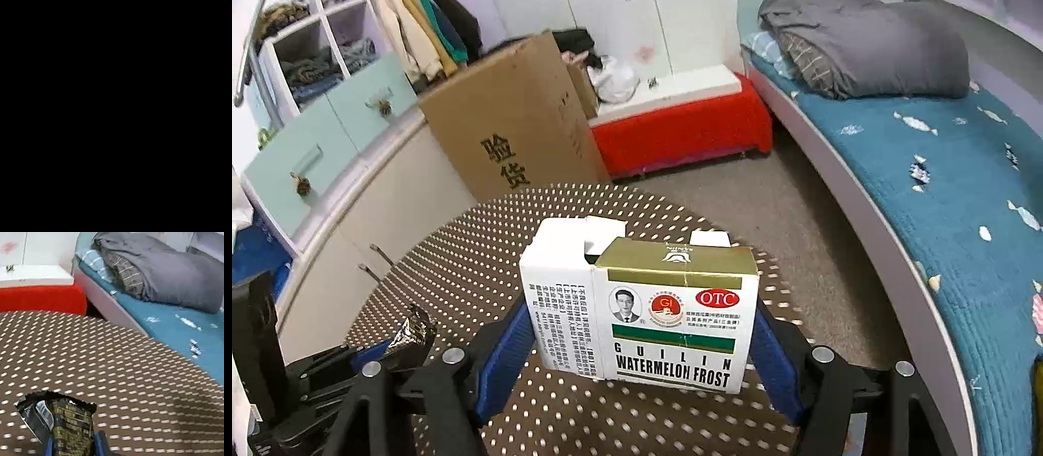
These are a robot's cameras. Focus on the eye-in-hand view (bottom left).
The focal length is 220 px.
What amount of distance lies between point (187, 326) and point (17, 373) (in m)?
1.105

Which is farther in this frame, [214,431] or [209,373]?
[209,373]

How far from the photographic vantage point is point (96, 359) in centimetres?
27.4

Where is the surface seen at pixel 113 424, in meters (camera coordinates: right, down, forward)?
(0.003, 0.076, 0.203)

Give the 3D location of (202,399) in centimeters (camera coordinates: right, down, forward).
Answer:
(12.4, 6.9, 27.5)

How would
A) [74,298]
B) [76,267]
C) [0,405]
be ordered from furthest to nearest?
[76,267] → [74,298] → [0,405]

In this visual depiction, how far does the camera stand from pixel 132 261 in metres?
1.207

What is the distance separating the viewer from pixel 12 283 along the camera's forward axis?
1.175 m

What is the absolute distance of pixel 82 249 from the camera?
1.540 metres

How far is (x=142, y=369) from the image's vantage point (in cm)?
28.5

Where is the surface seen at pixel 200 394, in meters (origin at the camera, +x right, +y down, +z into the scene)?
(0.124, 0.063, 0.282)

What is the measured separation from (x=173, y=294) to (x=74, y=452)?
131.4 cm

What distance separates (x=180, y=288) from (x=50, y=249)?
92.5 centimetres

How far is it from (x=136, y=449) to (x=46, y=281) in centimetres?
127.1

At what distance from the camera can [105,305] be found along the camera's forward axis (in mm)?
1305

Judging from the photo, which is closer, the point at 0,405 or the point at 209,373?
the point at 0,405

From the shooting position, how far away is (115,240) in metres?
1.427

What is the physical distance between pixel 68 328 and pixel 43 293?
105.4cm

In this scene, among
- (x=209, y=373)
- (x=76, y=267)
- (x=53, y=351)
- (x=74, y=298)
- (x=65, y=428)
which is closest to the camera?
(x=65, y=428)

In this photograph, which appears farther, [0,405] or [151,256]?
[151,256]

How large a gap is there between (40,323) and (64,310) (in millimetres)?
1147

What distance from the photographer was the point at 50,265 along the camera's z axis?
59.51 inches

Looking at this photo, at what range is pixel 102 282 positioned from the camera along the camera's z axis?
4.429 feet
